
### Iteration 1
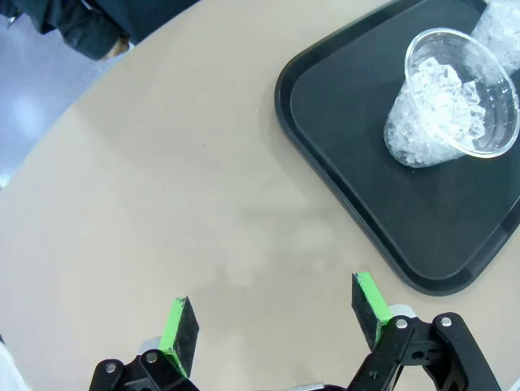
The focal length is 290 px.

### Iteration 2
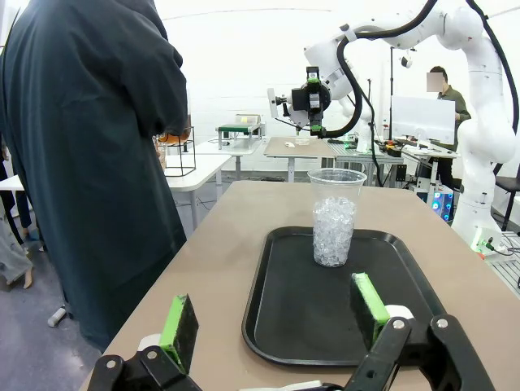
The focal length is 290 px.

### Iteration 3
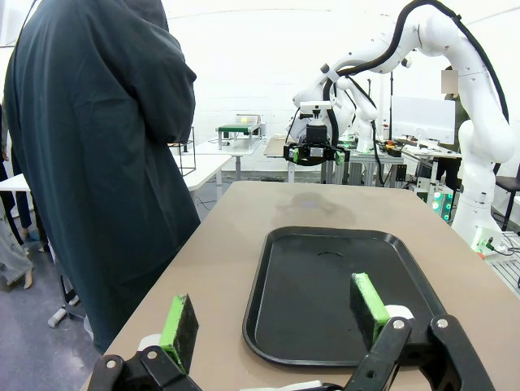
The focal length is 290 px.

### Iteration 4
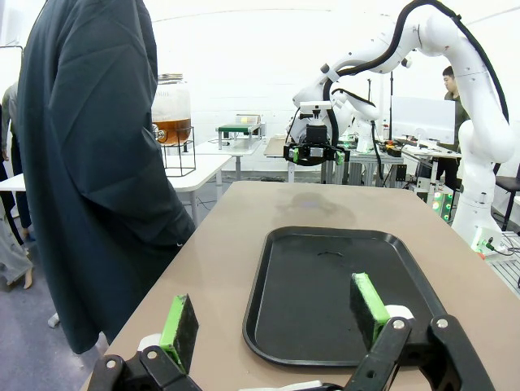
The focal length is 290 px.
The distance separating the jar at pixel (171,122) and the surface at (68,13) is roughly sixty-six centimetres.
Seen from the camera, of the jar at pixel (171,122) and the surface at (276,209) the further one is the jar at pixel (171,122).
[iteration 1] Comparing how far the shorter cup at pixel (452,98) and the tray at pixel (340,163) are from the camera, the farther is the tray.
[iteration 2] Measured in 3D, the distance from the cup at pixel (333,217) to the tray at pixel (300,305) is fourteen centimetres.
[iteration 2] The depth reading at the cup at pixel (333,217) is forty-three centimetres.
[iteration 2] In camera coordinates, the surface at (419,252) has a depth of fifty centimetres.
